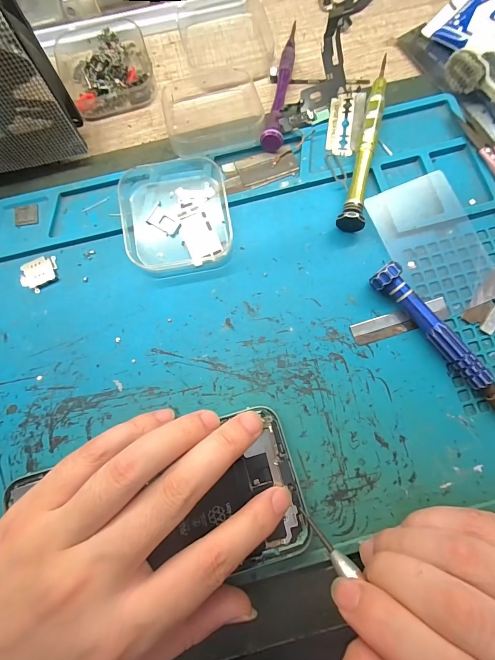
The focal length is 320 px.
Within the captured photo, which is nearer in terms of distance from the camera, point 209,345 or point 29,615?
point 29,615

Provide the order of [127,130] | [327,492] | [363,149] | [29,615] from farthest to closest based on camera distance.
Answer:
[127,130] → [363,149] → [327,492] → [29,615]

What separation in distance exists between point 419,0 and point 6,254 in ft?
1.141

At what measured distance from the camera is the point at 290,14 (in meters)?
0.243

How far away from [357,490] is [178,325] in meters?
0.135

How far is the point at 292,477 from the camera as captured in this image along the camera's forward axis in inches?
6.68

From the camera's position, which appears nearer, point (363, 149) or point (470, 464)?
point (470, 464)

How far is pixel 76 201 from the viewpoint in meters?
0.211

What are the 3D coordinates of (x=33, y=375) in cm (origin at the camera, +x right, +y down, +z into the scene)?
(-12.5, 2.7, 18.9)

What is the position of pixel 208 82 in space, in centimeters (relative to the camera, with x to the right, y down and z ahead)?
(-2.7, -16.9, 22.1)

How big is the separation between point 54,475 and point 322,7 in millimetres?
351

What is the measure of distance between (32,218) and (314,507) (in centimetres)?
24.1

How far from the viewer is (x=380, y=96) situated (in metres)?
0.202

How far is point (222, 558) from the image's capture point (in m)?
0.136

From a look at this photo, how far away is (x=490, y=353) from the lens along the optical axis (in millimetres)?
185

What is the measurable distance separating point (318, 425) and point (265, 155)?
0.570 ft

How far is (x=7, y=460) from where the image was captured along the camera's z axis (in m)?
0.179

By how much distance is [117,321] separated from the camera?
19.5 cm

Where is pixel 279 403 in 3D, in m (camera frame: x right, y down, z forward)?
(0.018, 0.041, 0.182)

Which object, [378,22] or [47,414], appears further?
[378,22]

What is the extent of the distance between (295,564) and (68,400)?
0.151m

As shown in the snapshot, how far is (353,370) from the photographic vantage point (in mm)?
185

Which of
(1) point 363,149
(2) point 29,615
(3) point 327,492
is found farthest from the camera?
(1) point 363,149
